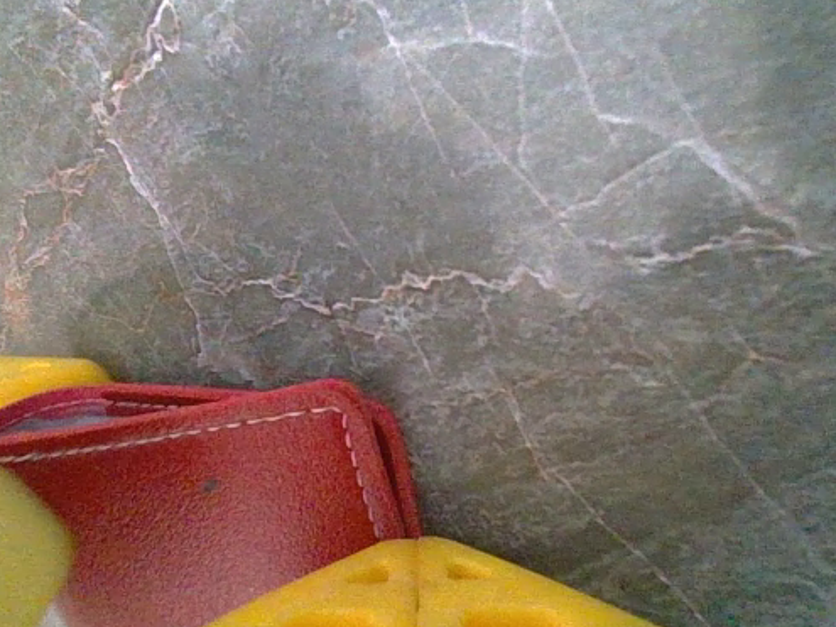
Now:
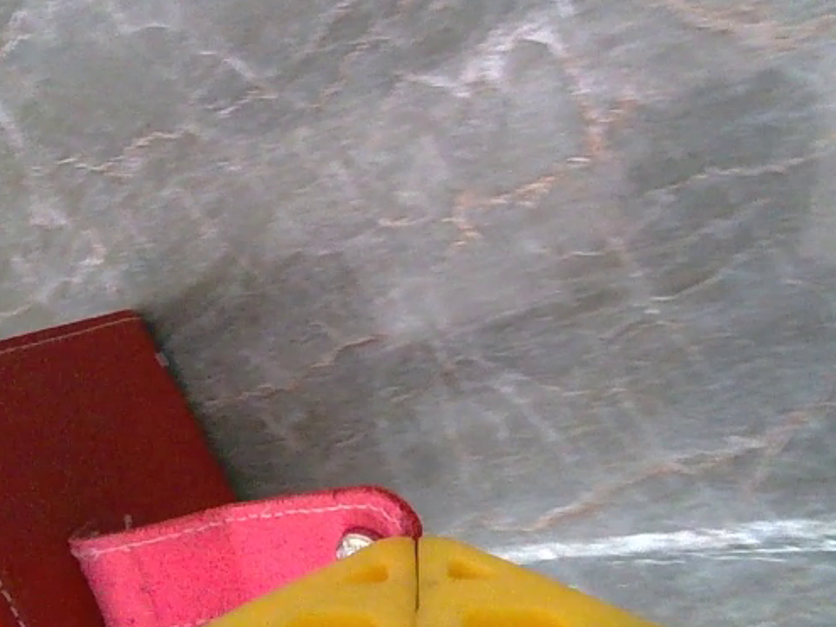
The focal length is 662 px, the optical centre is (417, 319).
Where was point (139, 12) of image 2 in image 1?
[436, 9]
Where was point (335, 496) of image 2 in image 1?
moved
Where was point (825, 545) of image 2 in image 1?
out of view
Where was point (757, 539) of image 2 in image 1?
out of view
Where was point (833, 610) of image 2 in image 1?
out of view
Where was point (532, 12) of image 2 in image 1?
out of view
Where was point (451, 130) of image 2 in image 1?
out of view
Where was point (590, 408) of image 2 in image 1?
out of view
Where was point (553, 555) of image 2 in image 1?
out of view
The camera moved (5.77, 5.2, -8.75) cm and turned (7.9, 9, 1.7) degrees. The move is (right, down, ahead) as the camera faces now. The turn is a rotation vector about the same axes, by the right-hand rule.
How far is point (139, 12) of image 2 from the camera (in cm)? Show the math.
Match in image 1: (436, 9)
Lens distortion: small
With the camera's turn undone = (436, 9) rotated by (-7.9, -9, -1.7) degrees = (326, 113)
Disparity in x = 326 - 139 = 187 px
Pixels from centre = 326 - 417 = -91 px
Depth = (focal length · move right - pixels from centre · move ahead) / disparity = (662 · 5.77 - (-91) · (-8.75)) / 187 = (3819.74 - 796.25) / 187 = 3023.49 / 187 = 16.2 cm
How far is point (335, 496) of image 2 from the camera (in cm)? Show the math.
Match in image 1: it moved, so can't triangulate
Depth by eye ≈ 10.5 cm
